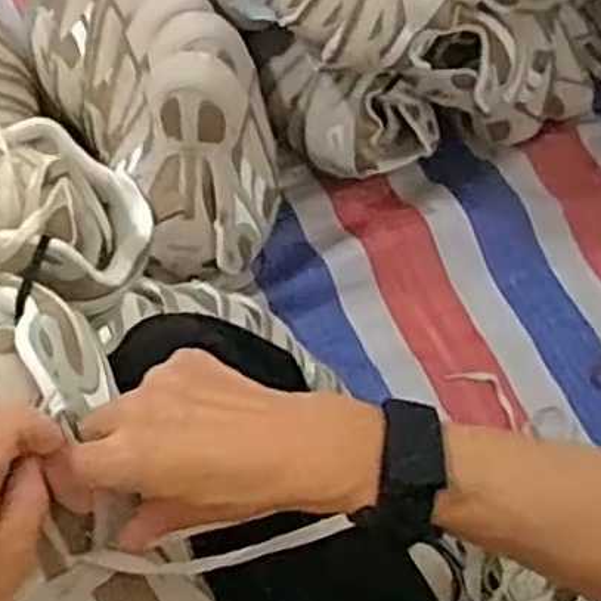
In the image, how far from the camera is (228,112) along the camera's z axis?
85.7 cm

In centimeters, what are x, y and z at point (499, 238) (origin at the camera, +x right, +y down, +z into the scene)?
(21.1, -6.7, 98.5)

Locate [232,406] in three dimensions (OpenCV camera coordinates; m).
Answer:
(-0.029, 0.045, 0.392)

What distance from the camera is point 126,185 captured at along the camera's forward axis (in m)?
0.590

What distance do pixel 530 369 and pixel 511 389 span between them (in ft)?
0.095

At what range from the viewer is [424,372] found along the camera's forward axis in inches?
36.20

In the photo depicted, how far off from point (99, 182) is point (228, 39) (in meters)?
0.337

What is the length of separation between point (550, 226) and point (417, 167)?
6.05 inches

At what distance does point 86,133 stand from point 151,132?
0.092m

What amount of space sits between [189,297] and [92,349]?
310mm

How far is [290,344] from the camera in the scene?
786 mm

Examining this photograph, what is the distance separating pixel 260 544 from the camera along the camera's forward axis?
46.6cm

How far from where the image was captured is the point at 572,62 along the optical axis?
100.4 cm

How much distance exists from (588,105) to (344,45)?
1.097 ft

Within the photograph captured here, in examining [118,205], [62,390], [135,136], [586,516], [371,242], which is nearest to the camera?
[586,516]

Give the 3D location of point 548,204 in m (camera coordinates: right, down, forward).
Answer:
(0.264, -0.103, 0.990)

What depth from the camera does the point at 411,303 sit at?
97.3 centimetres

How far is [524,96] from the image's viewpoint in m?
0.944

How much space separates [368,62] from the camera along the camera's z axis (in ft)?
2.704

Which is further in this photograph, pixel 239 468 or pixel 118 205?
pixel 118 205

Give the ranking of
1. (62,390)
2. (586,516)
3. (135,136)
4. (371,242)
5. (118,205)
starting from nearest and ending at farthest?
(586,516)
(62,390)
(118,205)
(135,136)
(371,242)

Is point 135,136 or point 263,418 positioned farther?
point 135,136

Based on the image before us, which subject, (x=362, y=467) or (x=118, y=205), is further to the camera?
(x=118, y=205)
